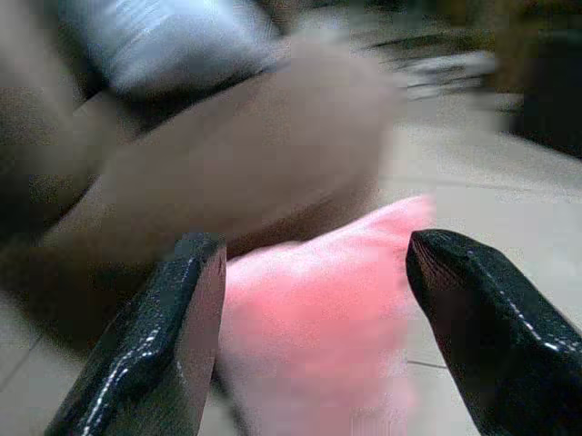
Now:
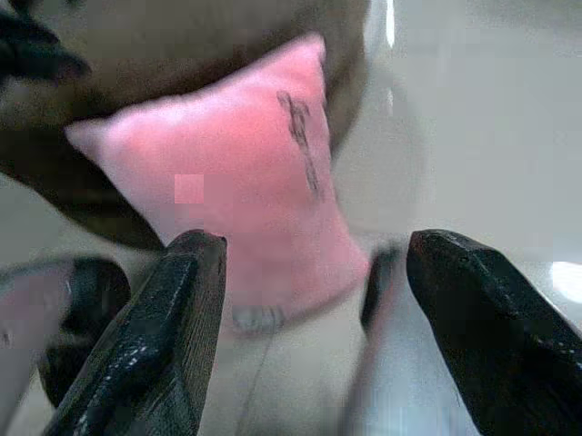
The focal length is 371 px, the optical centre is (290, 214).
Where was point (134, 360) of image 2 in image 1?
on the gripper
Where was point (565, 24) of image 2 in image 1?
[511, 179]
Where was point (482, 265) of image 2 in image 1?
on the gripper
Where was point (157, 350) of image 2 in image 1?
on the gripper
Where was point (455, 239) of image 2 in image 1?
on the gripper
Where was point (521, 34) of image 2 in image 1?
[482, 183]
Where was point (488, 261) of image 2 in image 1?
on the gripper
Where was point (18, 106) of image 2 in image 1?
[117, 249]
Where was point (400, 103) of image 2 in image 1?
hidden
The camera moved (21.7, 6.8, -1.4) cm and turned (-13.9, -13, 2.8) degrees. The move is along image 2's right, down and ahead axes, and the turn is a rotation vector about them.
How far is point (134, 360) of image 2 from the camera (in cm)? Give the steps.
In image 1: it moves with the camera, so can't triangulate
Depth: about 5.7 cm
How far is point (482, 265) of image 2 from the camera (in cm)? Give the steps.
In image 1: it moves with the camera, so can't triangulate
Depth: about 7.2 cm
